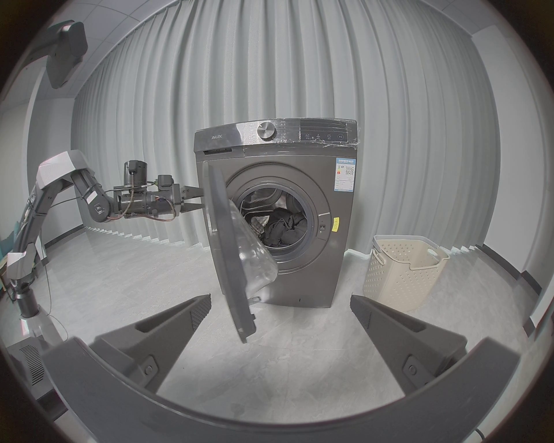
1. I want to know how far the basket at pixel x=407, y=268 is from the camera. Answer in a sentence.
The basket at pixel x=407, y=268 has a depth from the camera of 484 millimetres.
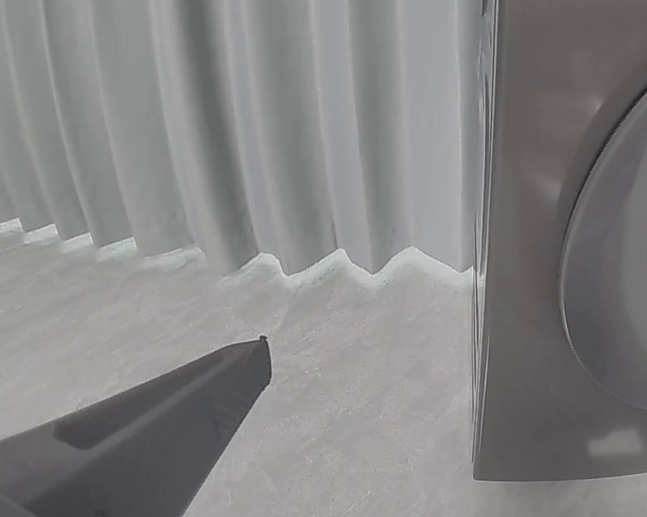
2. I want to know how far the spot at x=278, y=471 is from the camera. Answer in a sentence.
The spot at x=278, y=471 has a depth from the camera of 711 millimetres.
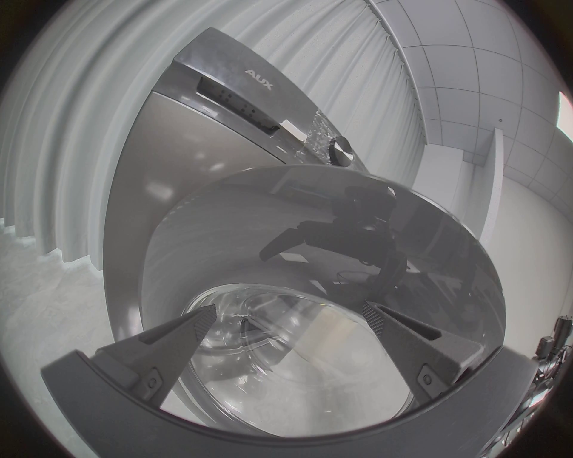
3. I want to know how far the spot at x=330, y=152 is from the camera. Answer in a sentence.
The spot at x=330, y=152 has a depth from the camera of 252 millimetres.
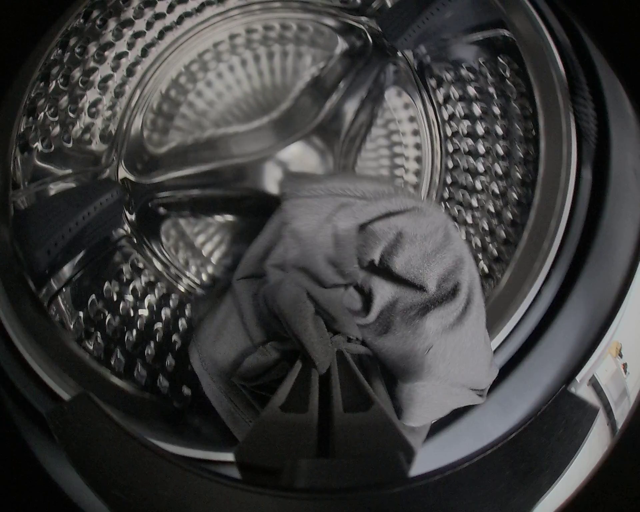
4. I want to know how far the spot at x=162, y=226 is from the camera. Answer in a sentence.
The spot at x=162, y=226 has a depth from the camera of 177 millimetres.
